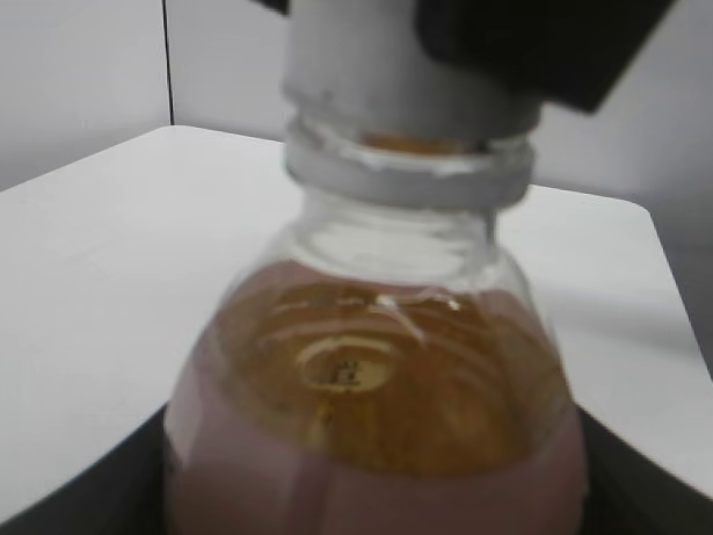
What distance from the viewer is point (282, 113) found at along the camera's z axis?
0.699m

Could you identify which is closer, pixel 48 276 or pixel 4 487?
pixel 4 487

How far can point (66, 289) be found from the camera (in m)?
0.387

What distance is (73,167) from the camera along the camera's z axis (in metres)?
0.578

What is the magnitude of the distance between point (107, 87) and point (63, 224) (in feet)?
0.833

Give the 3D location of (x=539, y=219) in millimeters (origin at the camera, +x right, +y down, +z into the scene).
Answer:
(176, -46, 551)

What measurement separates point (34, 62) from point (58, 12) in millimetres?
58

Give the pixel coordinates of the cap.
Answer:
(376, 72)

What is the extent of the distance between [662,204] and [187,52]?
581 mm

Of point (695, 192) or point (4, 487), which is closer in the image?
point (4, 487)

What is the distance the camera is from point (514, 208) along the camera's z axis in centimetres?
56.3

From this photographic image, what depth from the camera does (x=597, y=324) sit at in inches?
15.61

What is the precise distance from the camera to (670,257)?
2.080 feet

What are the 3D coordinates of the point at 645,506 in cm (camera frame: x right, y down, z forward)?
(3.9, 3.3, 8.0)

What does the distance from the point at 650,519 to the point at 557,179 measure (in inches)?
23.76

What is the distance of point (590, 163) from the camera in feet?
2.031

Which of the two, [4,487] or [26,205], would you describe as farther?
[26,205]

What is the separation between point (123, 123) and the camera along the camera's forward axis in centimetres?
68.5
